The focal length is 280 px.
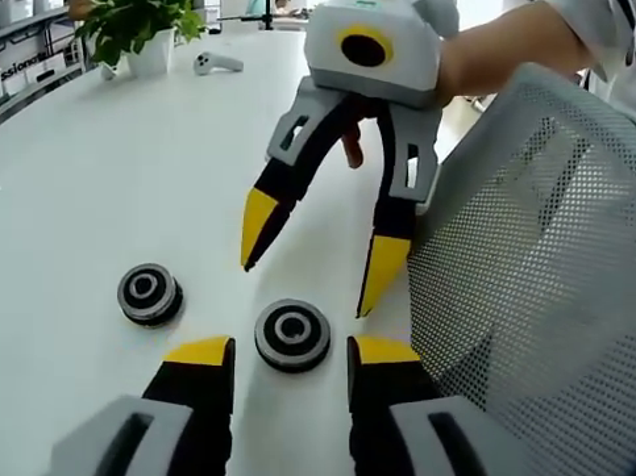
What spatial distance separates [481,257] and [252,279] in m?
0.168

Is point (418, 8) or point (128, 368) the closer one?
point (418, 8)

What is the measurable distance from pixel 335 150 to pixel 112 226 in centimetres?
25.8

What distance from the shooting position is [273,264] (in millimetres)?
200

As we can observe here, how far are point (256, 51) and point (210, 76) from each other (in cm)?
35.9

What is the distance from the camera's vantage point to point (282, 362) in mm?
139

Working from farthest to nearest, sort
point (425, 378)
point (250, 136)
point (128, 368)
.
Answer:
point (250, 136)
point (128, 368)
point (425, 378)

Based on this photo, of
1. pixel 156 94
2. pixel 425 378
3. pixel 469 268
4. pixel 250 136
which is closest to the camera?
pixel 425 378

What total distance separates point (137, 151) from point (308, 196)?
0.236m

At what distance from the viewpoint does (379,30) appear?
0.333 ft

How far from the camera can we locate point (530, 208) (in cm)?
15.5

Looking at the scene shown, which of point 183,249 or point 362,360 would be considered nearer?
point 362,360

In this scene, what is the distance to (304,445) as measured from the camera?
0.118 metres

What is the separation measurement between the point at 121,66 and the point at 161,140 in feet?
2.339

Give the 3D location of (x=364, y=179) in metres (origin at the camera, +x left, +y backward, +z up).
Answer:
(-0.049, -0.286, 0.061)

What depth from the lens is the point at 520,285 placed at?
147mm

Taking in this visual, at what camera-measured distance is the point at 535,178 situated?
0.153 meters

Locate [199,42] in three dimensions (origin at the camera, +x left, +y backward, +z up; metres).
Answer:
(0.571, -1.018, 0.940)

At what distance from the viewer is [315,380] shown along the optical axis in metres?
0.145

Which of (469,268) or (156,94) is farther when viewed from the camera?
(156,94)

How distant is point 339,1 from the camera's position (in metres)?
0.098

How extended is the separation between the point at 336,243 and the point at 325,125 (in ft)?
0.309

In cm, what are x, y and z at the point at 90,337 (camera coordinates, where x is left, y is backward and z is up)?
(15.3, -13.5, -7.3)
